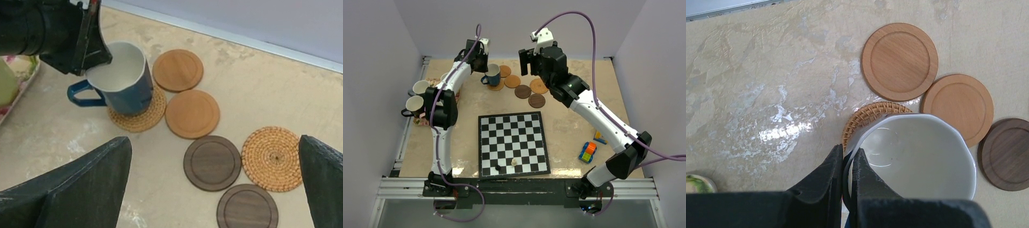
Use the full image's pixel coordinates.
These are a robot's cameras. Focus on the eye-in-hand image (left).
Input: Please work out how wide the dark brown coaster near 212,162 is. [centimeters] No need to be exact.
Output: 9 cm.
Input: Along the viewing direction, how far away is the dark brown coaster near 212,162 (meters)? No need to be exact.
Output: 0.50 m.
